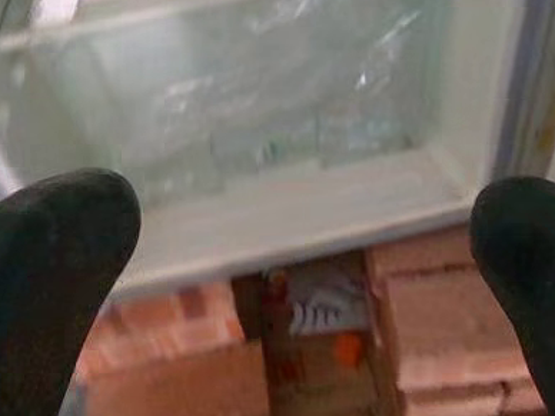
Give an estimate of the distance between point (489, 197) and point (42, 280). I need it in cm.
~7.3 cm
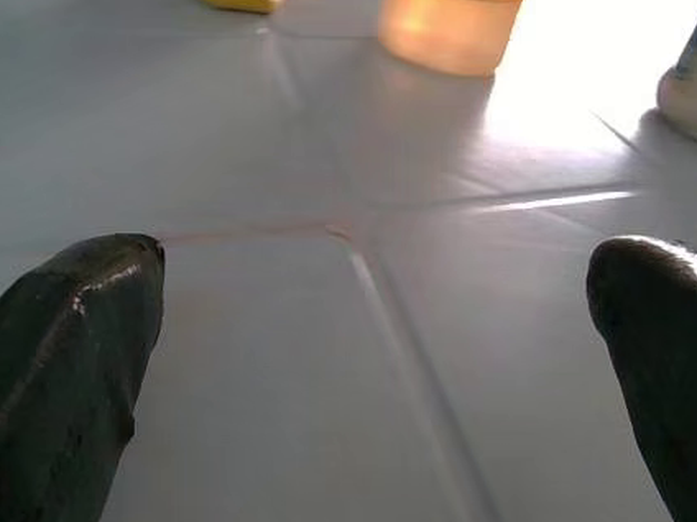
Give an estimate of the distance between point (535, 156) and point (329, 478). I need it in cm.
~15.0 cm
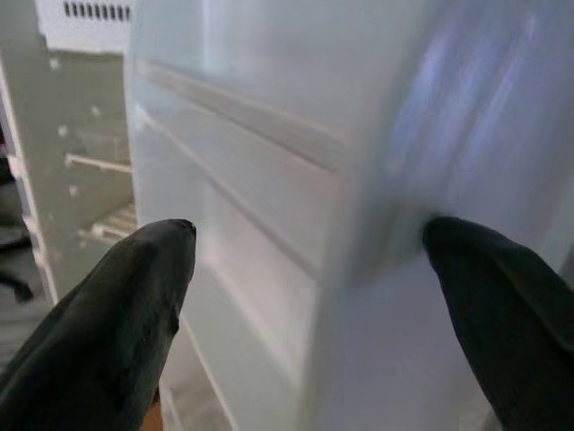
Give an estimate of the distance between point (386, 235) and point (107, 257). I need it in cm.
~6.7 cm
